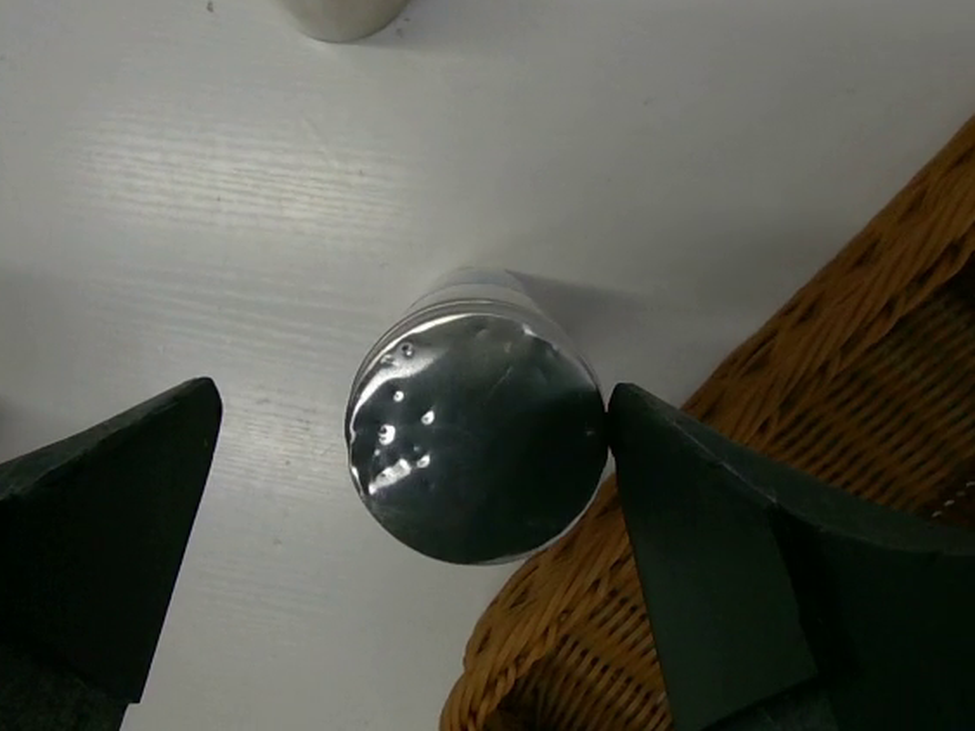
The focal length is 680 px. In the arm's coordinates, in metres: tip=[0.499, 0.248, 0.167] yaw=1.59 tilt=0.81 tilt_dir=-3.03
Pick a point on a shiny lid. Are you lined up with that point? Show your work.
Shiny lid: at (477, 420)
Going straight down, the gripper lands at: (410, 396)
Error right in the image ≈ 0.015 m
Error up in the image ≈ -0.002 m
Image right, in the arm's axes = (cos(yaw), sin(yaw)) = (cos(1.59), sin(1.59)) = (-0.019, 1.000)
Image up, in the arm's axes = (-sin(yaw), cos(yaw)) = (-1.000, -0.019)
Move = error right * image right + error up * image up = 0.015 * (-0.019, 1.000) + (-0.002) * (-1.000, -0.019) = (0.002, 0.015) m
Goal = tip + move = (0.499, 0.248) + (0.002, 0.015) = (0.501, 0.263) m
Distance to move = sqrt(0.002^2 + 0.015^2) = 0.015 m
Lined up (within 0.02 m)? 0.015 < 0.02, so yes
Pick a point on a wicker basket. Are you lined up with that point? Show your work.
Wicker basket: at (854, 385)
Going straight down, the gripper lands at: (410, 396)
Error right in the image ≈ 0.161 m
Error up in the image ≈ -0.019 m
Image right, in the arm's axes = (cos(yaw), sin(yaw)) = (cos(1.59), sin(1.59)) = (-0.019, 1.000)
Image up, in the arm's axes = (-sin(yaw), cos(yaw)) = (-1.000, -0.019)
Move = error right * image right + error up * image up = 0.161 * (-0.019, 1.000) + (-0.019) * (-1.000, -0.019) = (0.016, 0.161) m
Goal = tip + move = (0.499, 0.248) + (0.016, 0.161) = (0.515, 0.409) m
Distance to move = sqrt(0.016^2 + 0.161^2) = 0.162 m
Lined up (within 0.02 m)? 0.162 >= 0.02, so no
